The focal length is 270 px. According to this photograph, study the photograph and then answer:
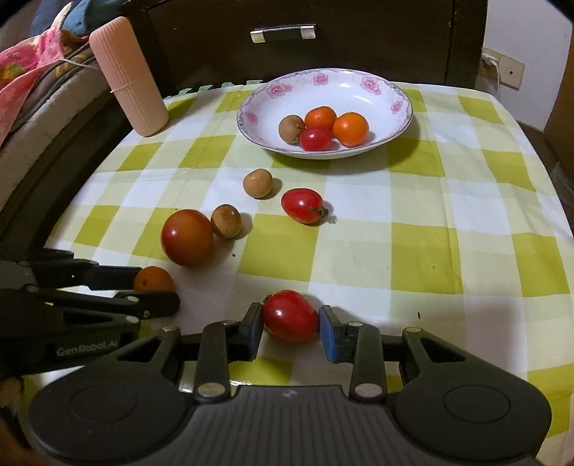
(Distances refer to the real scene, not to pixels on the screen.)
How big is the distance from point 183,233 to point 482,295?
219 mm

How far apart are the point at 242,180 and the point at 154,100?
0.204m

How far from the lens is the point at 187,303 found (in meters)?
0.189

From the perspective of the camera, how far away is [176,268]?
0.207 metres

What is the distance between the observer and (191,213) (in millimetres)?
186

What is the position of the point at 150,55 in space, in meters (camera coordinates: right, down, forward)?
(-0.247, -0.345, 0.334)

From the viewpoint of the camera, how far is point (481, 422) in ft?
0.121

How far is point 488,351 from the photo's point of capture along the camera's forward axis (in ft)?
0.435

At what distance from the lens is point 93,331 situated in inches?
3.52

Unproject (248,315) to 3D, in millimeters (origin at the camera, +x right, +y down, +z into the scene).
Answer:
(-19, 31, 122)

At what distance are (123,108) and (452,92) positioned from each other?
452 mm

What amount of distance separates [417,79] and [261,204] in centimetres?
29.1

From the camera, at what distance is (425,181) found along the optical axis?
0.695 ft

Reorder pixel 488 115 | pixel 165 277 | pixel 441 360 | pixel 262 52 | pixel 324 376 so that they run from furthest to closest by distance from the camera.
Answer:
pixel 262 52, pixel 488 115, pixel 165 277, pixel 324 376, pixel 441 360

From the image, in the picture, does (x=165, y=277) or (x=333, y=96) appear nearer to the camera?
(x=165, y=277)

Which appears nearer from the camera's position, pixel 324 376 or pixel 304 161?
pixel 324 376

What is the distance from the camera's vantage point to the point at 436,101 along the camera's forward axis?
26.6cm

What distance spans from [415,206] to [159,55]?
46.9cm

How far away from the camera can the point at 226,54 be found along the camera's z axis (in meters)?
0.326

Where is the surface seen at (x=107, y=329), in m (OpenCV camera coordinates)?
(-0.083, 0.037, 0.097)

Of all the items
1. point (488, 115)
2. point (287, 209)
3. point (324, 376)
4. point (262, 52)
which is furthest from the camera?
point (262, 52)

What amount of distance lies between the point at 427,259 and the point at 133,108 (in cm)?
38.2
